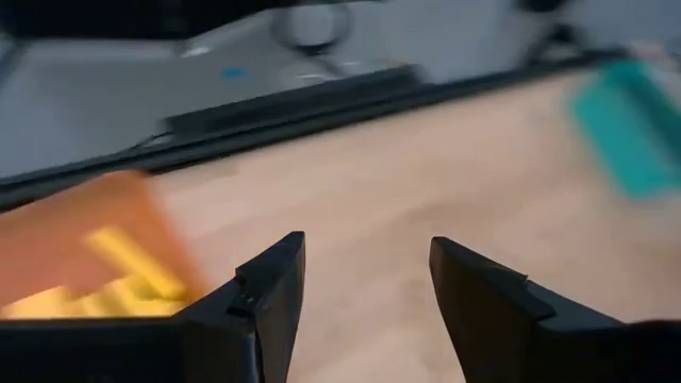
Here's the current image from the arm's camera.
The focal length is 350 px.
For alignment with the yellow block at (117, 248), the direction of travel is left.
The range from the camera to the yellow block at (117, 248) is 27.5 cm.
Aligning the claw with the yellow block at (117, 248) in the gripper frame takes 19.2 cm left and 7.8 cm down.
